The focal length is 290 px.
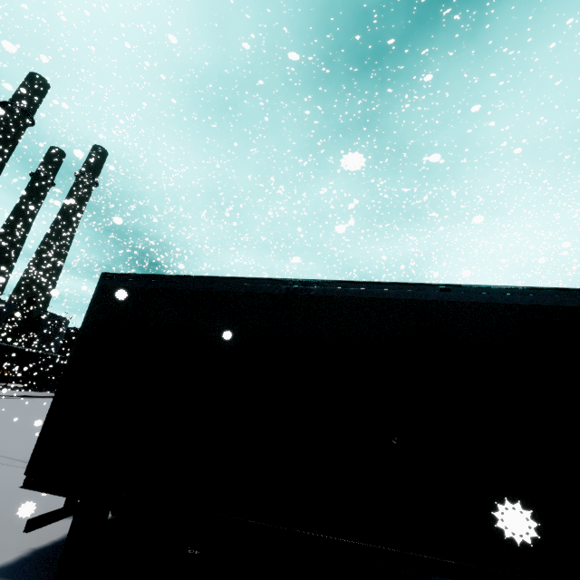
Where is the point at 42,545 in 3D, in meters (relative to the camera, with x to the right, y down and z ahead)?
(-3.33, 3.42, 3.89)

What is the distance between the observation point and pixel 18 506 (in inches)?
195

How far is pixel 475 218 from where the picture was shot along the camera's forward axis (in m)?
5.30

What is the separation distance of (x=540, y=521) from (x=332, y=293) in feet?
9.58

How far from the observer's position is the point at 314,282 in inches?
155

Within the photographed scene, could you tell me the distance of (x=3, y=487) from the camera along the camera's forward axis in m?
5.67

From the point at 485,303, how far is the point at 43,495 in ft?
26.3

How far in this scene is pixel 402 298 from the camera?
11.8 ft

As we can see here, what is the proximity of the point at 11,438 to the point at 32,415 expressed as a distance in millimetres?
8929

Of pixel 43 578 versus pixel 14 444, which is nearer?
pixel 43 578

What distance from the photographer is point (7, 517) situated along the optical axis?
14.9 ft

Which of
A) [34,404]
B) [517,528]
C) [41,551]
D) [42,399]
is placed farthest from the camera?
[42,399]

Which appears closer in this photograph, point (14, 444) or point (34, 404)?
point (14, 444)

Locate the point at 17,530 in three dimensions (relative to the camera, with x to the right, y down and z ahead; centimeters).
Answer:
(-393, 347, 419)

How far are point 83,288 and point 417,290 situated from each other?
10.3 m

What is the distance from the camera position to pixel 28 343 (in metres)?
49.8

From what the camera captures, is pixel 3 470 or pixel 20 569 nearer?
pixel 20 569

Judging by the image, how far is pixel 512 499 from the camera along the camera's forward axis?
8.91 feet

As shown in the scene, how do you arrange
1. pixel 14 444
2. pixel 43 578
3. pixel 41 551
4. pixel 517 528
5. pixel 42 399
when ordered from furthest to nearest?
pixel 42 399 > pixel 14 444 > pixel 41 551 > pixel 43 578 > pixel 517 528

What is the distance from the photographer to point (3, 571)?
3273mm

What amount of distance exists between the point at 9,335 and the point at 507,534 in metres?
65.3

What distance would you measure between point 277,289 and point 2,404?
29.4 meters

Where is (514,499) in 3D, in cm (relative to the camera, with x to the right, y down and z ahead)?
(210, 196, 271)
